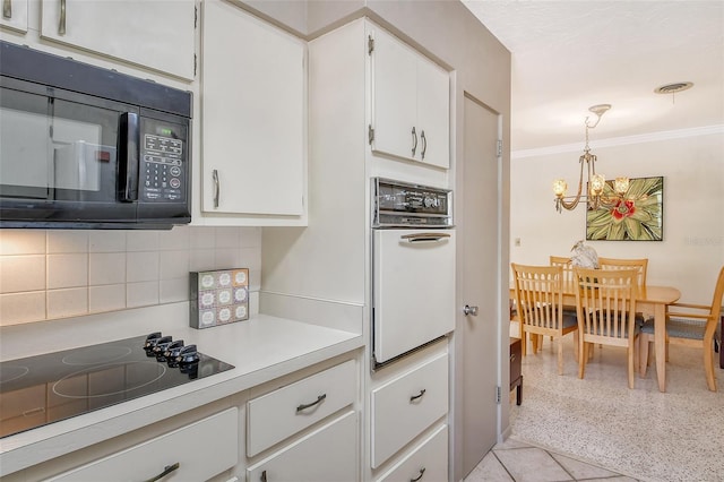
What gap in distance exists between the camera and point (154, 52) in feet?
3.82

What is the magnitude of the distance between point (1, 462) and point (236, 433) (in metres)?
0.49

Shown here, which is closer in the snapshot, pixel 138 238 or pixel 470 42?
pixel 138 238

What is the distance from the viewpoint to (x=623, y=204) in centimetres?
503

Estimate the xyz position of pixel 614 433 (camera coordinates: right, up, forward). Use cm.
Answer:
(161, -123, 255)

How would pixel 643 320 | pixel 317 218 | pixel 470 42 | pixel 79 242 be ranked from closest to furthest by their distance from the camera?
pixel 79 242
pixel 317 218
pixel 470 42
pixel 643 320

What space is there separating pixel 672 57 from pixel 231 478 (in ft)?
11.5

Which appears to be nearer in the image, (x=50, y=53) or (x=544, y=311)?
(x=50, y=53)

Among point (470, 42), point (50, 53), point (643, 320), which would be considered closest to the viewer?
point (50, 53)

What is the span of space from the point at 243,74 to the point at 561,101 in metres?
3.22

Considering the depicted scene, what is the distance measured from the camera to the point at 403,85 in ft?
5.30

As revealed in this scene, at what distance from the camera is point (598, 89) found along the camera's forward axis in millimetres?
3334

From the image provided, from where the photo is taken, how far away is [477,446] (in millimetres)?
2191

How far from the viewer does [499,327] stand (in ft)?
7.83

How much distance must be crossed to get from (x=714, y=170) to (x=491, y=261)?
4031mm

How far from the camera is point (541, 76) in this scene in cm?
305

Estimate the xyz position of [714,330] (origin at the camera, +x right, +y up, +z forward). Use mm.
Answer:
(2853, -728, 3244)

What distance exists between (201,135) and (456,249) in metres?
1.23

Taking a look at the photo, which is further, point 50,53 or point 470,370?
point 470,370

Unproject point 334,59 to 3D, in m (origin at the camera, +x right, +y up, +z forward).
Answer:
(-0.11, 0.71, 1.57)

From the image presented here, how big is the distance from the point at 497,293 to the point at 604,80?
205 centimetres

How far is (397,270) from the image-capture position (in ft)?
5.03

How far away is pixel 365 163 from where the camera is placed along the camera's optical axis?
1471mm
